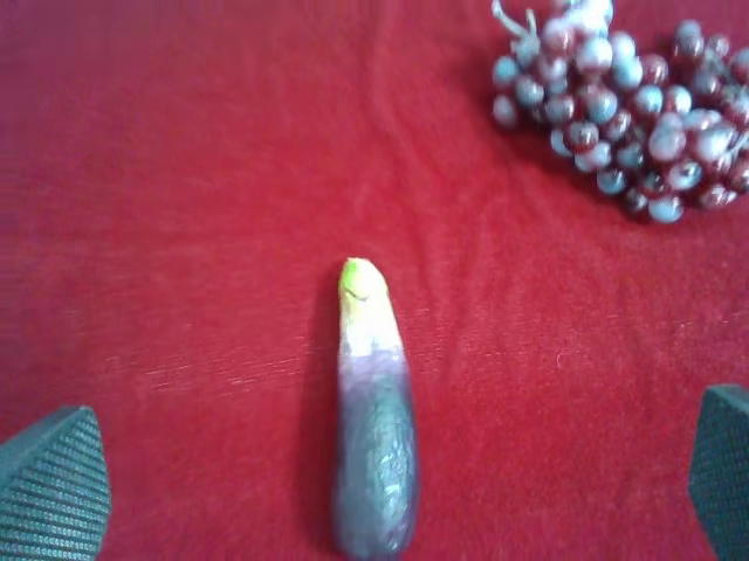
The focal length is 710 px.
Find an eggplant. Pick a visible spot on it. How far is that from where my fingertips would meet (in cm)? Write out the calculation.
Where the fingertips would meet: pixel (400, 448), depth ~ 12.0 cm
Eggplant: pixel (376, 493), depth ~ 33.5 cm
Ahead = object depth - fingertip depth = 33.5 - 12.0 = 21.5 cm
Right of the fingertips ~ -0.5 cm
Down from the fingertips ~ 7.1 cm
Total distance = sqrt(ahead**2 + right**2 + down**2) = sqrt(21.5**2 + (-0.5)**2 + 7.1**2) = 22.6 cm
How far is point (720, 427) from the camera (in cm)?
11.1
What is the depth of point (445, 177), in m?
0.42
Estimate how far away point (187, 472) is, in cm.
36.8
